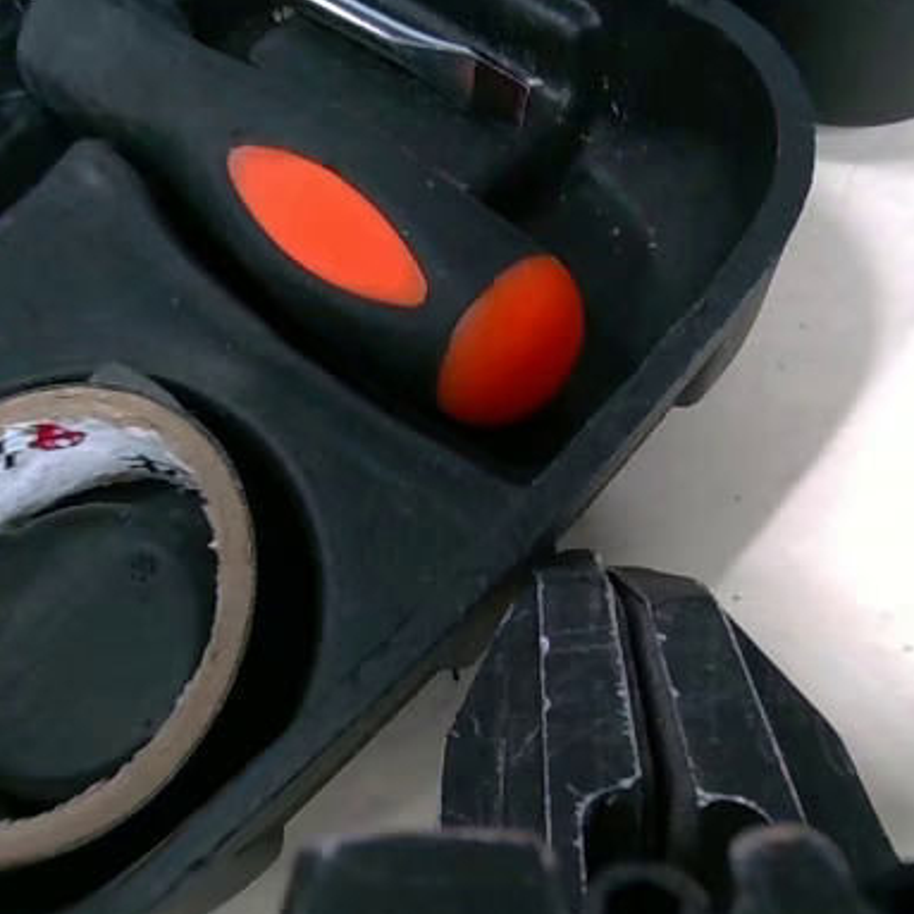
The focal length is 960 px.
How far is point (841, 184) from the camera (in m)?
0.136
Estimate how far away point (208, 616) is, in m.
0.100
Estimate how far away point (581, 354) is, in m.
0.125
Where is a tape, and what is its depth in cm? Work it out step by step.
Position in the image: (15, 614)
Opposite edges: (25, 394), (25, 865)
Size in pixels = 865 - 394 = 471 px
True size ≈ 4.8 cm
Depth = focal length · true size / size in pixels = 960 · 4.8 / 471 = 9.8 cm
